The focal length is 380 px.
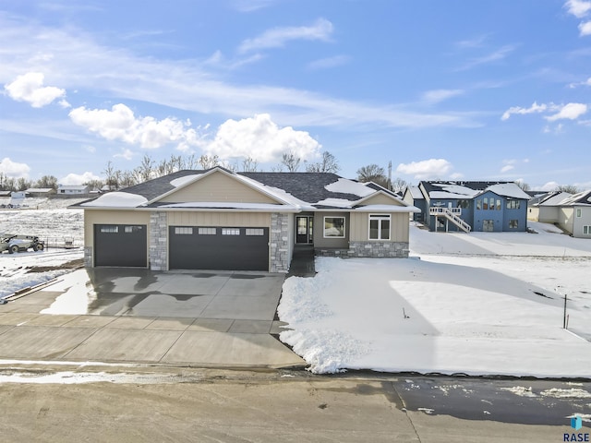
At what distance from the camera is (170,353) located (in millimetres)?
8250

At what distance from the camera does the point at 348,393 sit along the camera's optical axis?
6641mm

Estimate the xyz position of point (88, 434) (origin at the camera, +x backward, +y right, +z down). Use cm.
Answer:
(-532, -293, 301)

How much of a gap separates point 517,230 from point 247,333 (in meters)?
42.3

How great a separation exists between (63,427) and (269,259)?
36.7ft

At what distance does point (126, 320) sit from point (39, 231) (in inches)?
1384

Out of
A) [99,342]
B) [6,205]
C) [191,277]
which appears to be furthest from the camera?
[6,205]

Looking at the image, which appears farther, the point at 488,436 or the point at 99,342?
the point at 99,342

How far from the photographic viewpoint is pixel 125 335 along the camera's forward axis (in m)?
9.23

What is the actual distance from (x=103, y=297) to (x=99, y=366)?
17.7 feet

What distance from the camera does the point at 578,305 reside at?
1230 cm

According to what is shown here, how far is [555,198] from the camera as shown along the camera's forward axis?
48156mm

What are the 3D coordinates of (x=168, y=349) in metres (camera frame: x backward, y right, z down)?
(-8.48, -2.87, 2.89)

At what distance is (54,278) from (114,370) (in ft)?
31.2

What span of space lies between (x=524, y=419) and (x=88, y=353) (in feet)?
27.7

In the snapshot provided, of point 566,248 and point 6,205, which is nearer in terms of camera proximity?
point 566,248

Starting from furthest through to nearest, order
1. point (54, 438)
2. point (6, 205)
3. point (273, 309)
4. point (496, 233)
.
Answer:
point (6, 205)
point (496, 233)
point (273, 309)
point (54, 438)

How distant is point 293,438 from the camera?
524 centimetres

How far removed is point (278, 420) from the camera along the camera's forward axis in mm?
5711

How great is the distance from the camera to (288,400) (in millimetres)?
6383

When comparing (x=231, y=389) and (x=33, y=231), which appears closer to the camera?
(x=231, y=389)

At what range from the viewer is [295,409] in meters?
6.07

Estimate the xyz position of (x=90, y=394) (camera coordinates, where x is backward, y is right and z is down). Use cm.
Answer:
(-646, -353, 298)
